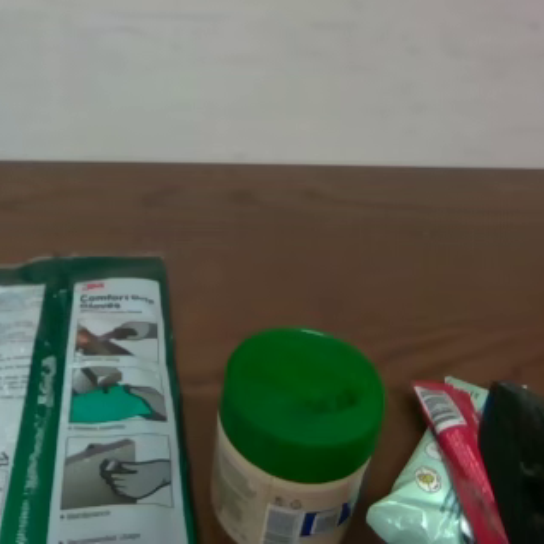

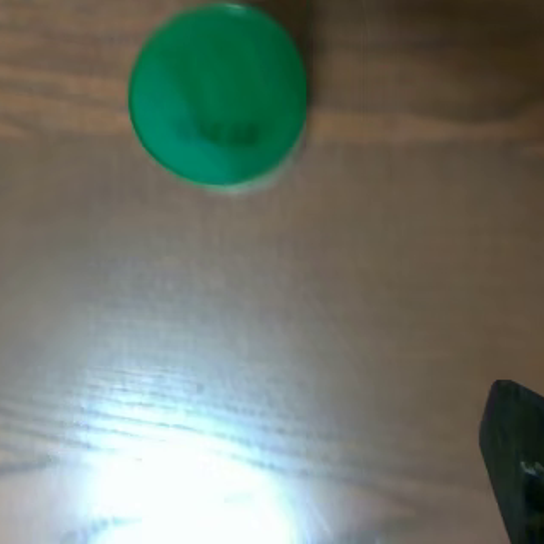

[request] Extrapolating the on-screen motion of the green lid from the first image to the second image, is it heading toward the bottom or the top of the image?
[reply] the top
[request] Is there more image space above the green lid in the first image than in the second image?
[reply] yes
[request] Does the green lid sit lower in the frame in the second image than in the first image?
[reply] no
